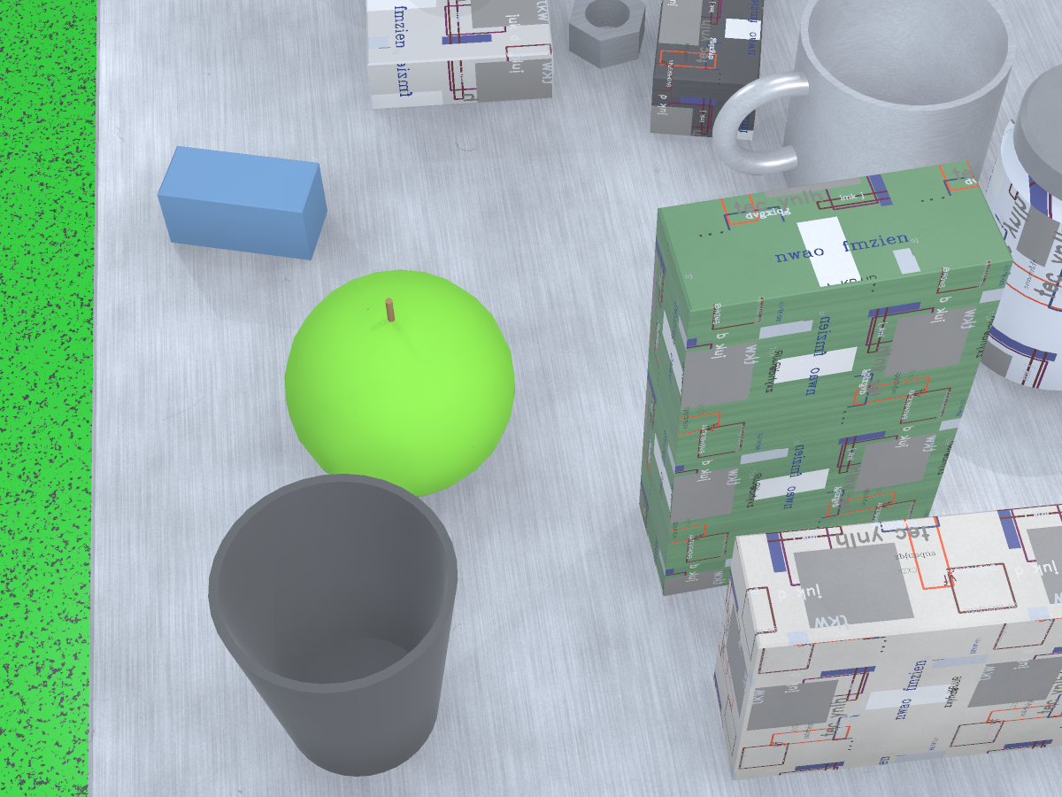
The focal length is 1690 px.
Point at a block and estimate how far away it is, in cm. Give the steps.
Position in the image: (243, 202)
Edge pixels: (159, 192), (325, 213)
Size in pixels = sqrt((325 - 159)**2 + (213 - 192)**2) = 167 px
True size ~ 6.9 cm
Depth = focal length * true size / size in pixels = 1690 * 6.9 / 167 = 69.8 cm
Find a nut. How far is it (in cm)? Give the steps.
Position in the image: (604, 40)
Edge pixels: (569, 34), (643, 34)
Size in pixels = 643 - 569 = 74 px
True size ~ 3.4 cm
Depth = focal length * true size / size in pixels = 1690 * 3.4 / 74 = 77.6 cm
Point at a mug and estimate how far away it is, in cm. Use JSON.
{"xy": [886, 69], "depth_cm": 73.8}
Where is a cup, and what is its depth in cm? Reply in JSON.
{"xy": [340, 615], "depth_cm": 58.8}
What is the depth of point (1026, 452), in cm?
64.4
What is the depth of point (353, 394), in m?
0.58
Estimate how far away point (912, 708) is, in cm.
53.6
